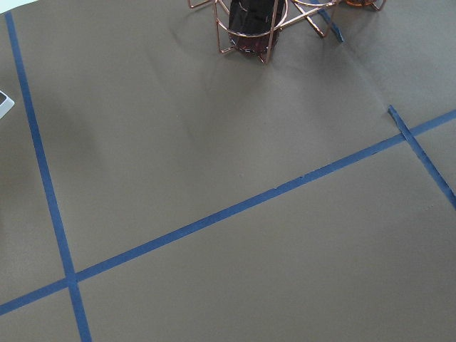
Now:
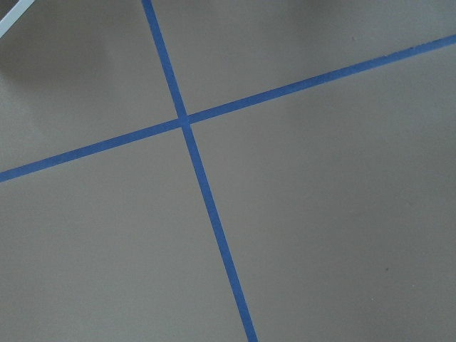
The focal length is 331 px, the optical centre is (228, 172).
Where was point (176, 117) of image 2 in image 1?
[63, 276]
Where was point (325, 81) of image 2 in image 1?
[217, 221]
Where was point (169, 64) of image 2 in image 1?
[59, 222]
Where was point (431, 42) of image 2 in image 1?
[319, 169]
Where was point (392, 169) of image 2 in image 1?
[300, 309]
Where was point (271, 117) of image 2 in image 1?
[163, 265]
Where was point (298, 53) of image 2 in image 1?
[187, 196]
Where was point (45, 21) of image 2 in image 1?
out of view
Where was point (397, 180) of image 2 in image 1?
[308, 323]
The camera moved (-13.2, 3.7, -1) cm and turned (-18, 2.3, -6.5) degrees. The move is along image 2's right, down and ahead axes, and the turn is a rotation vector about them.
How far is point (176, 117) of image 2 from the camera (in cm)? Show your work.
Match in image 1: (63, 276)
Lens distortion: small
With the camera's turn undone = (63, 276) rotated by (18, -2.3, 6.5) degrees = (48, 151)
Disparity in x = 48 - 176 = -128 px
Pixels from centre = 48 - 228 = -180 px
Depth = (focal length · move right - pixels from centre · move ahead) / disparity = (331 · (-13.2) - (-180) · (-1)) / (-128) = (-4369.2 - 180) / (-128) = -4549.2 / (-128) = 35.5 cm
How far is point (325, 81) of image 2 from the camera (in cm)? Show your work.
Match in image 1: (217, 221)
Lens distortion: small
With the camera's turn undone = (217, 221) rotated by (18, -2.3, 6.5) degrees = (204, 114)
Disparity in x = 204 - 325 = -121 px
Pixels from centre = 204 - 228 = -24 px
Depth = (focal length · move right - pixels from centre · move ahead) / disparity = (331 · (-13.2) - (-24) · (-1)) / (-121) = (-4369.2 - 24) / (-121) = -4393.2 / (-121) = 36.3 cm
